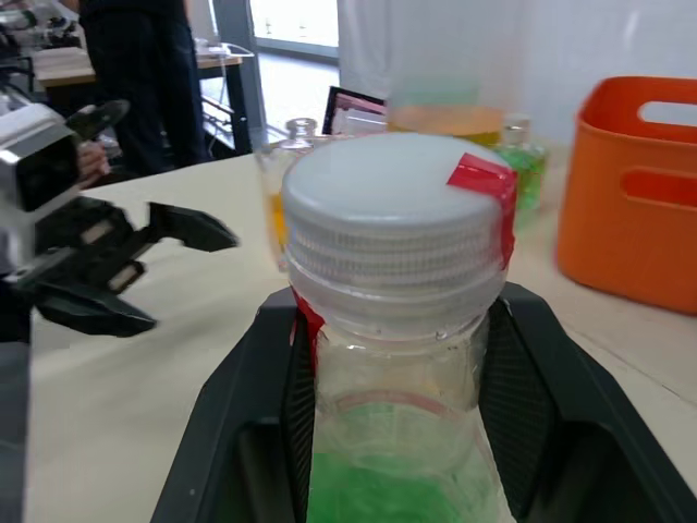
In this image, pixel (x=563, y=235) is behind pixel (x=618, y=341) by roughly 2 in.
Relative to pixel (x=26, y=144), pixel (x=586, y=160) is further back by 5 in.
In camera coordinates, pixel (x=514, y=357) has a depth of 3 in.
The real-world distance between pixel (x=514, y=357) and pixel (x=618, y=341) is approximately 13 in.
